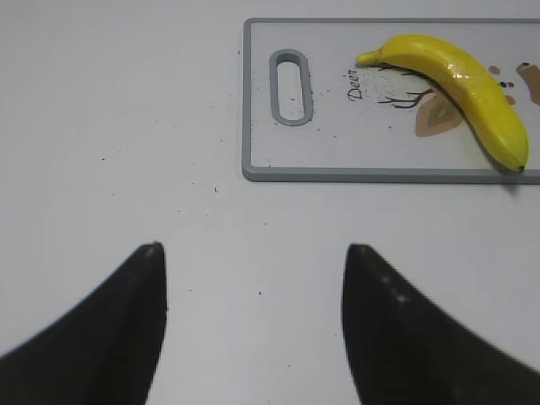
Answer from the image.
Input: How far ahead of the fingertips is the cutting board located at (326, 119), measured along the gripper's pointing direction, in centimetres? Digits only.
Output: 34.3
Input: Within 5 centimeters, is the end effector aimed at the cutting board? Write 1 for yes and 0 for no.
Output: 0
